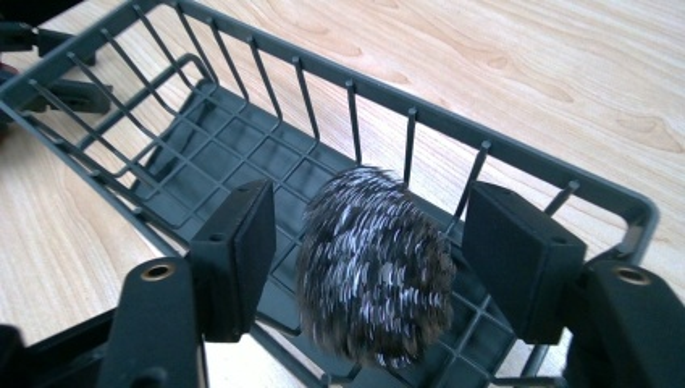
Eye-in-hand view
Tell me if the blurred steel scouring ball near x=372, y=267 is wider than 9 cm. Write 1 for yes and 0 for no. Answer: 0
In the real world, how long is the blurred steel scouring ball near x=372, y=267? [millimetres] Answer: ~64 mm.
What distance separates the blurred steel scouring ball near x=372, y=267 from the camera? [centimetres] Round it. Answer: ~10 cm.
